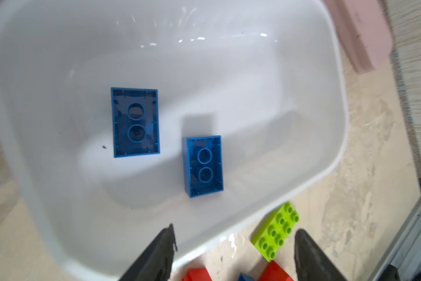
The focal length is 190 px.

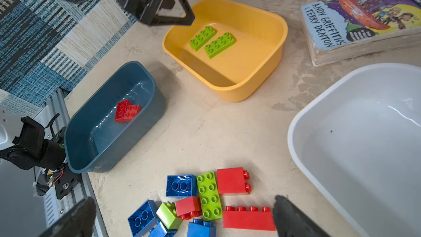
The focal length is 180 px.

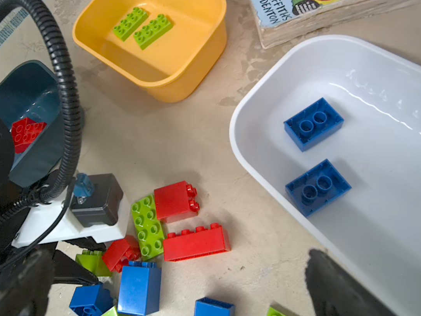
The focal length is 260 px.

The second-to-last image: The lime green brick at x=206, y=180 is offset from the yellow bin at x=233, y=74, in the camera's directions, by 0.067 metres to the left, 0.177 metres down and 0.081 metres back.
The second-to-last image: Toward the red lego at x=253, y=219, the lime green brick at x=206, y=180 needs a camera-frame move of 0.054 metres to the right, 0.024 metres down and 0.063 metres back.
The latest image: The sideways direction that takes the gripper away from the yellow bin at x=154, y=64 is right.
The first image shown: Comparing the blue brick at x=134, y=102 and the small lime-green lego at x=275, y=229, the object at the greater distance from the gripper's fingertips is the small lime-green lego.
